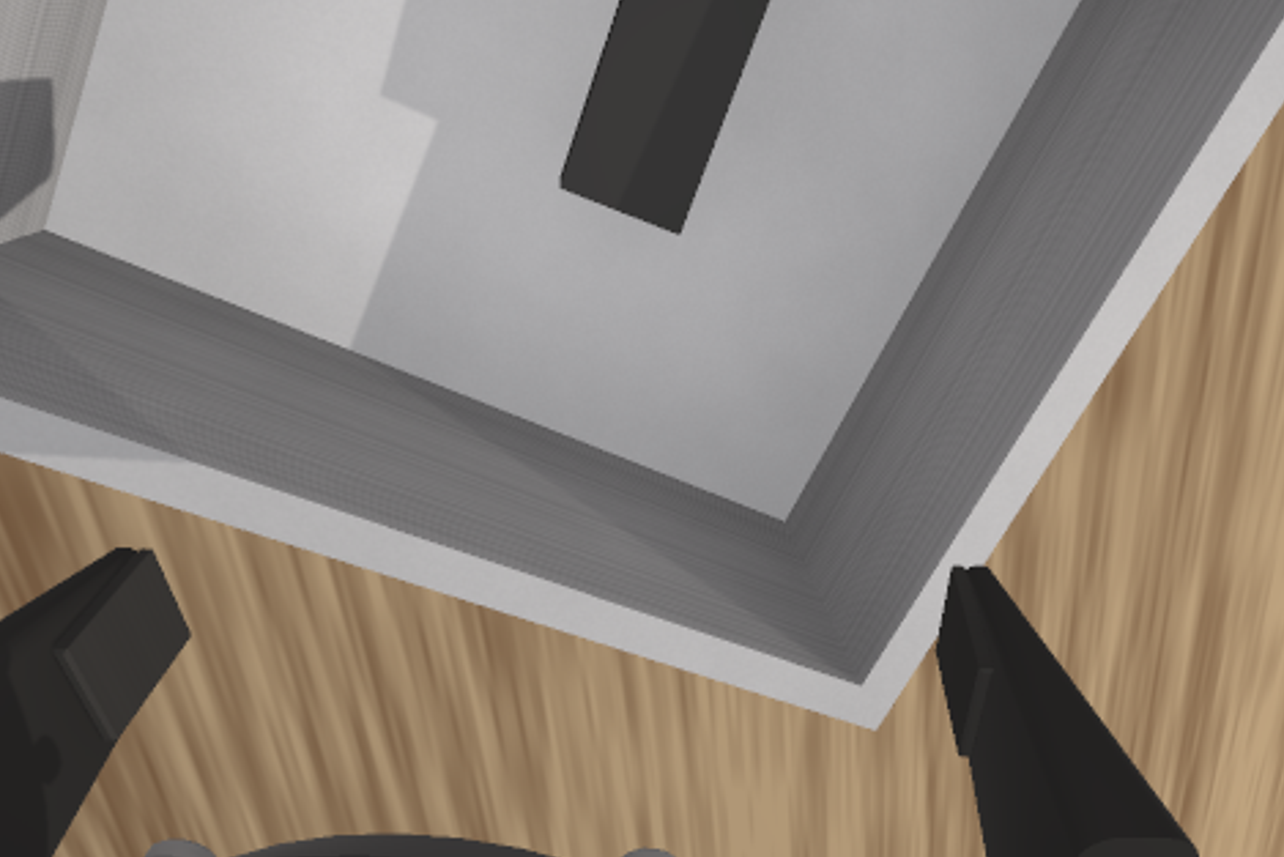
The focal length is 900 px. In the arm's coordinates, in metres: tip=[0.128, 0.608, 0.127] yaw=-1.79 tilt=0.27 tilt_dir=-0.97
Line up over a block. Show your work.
Block: pixel (691, 6)
Spot straight below the gripper: (563, 400)
Gap right in the image: about 0.024 m
Gap up in the image: about 0.073 m
Image right, in the arm's axes = (cos(yaw), sin(yaw)) = (cos(-1.79), sin(-1.79)) = (-0.217, -0.976)
Image up, in the arm's axes = (-sin(yaw), cos(yaw)) = (0.976, -0.217)
Move = gap right * image right + gap up * image up = 0.024 * (-0.217, -0.976) + 0.073 * (0.976, -0.217) = (0.066, -0.039) m
New position = tip + move = (0.128, 0.608) + (0.066, -0.039) = (0.194, 0.569) m
Length of the move = sqrt(0.066^2 + (-0.039)^2) = 0.077 m
Lined up to begin with (within 0.02 m)? 0.077 >= 0.02, so no
